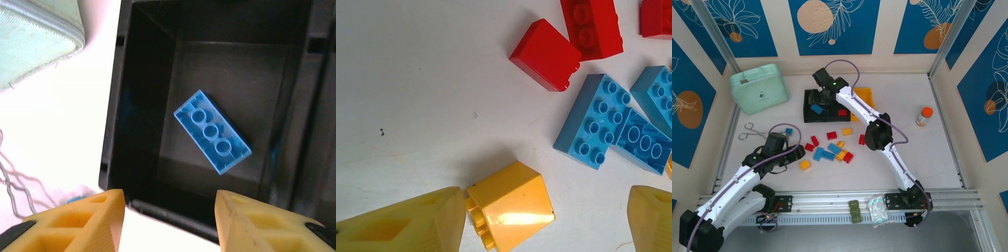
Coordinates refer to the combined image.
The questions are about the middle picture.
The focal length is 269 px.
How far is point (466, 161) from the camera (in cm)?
16.4
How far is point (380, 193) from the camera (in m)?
0.14
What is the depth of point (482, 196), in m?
0.15
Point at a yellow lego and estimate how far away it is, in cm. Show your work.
Location: (510, 206)
Endpoints: (474, 227), (546, 188)
Span in pixels = √((546 − 474)² + (227 − 188)²) = 82 px
Actual span ≈ 4.4 cm
Distance = focal length × actual span / span in pixels = 269 × 4.4 / 82 = 14.4 cm
